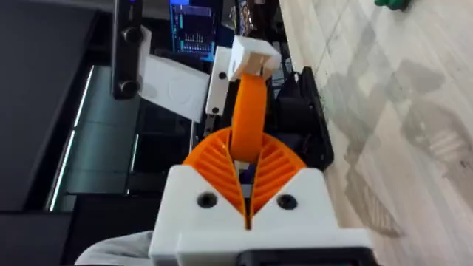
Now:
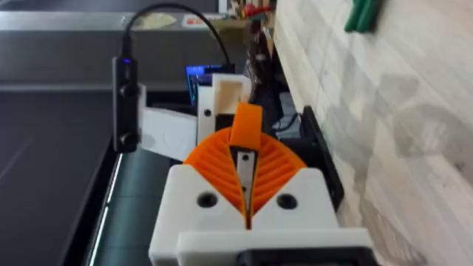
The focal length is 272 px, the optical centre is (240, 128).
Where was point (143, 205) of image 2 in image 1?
[112, 133]
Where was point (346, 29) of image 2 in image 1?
[376, 2]
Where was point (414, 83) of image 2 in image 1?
[438, 77]
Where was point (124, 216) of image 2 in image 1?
[92, 142]
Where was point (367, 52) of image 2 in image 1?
[392, 29]
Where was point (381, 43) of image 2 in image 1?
[411, 25]
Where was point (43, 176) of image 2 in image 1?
[2, 95]
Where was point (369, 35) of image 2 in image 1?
[399, 13]
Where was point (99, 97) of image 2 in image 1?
[63, 11]
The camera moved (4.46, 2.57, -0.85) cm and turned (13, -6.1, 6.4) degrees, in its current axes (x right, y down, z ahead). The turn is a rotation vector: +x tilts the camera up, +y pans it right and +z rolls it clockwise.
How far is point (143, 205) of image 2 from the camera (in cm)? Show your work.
Match in image 1: (112, 133)
Lens distortion: small
Without the rotation = (112, 133) rotated by (-13, 6.1, -6.4) degrees = (147, 207)
Shift in x = 147 − 143 = 4 px, too small to triangulate
Estimated depth ≈ 336.2 cm
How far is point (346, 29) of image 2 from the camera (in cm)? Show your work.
Match in image 1: (376, 2)
Lens distortion: small
Without the rotation = (376, 2) rotated by (-13, 6.1, -6.4) degrees = (390, 51)
Shift in x = 390 − 346 = 44 px
Pixels from centre = 390 − 240 = 150 px
Depth = (focal length × move right − pixels from centre × move ahead) / shift = (272 × 4.46 − 150 × (-0.85)) / 44 = (1213.12 − (-127.5)) / 44 = 1340.62 / 44 = 30.5 cm
